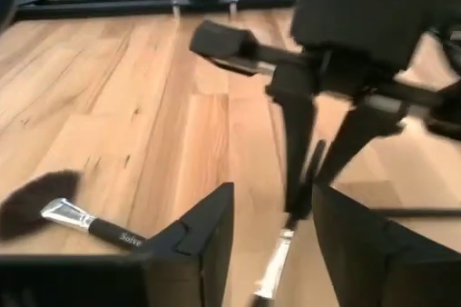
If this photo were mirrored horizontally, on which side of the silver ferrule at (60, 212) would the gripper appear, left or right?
left

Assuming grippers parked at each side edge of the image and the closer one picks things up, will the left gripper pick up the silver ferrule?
yes

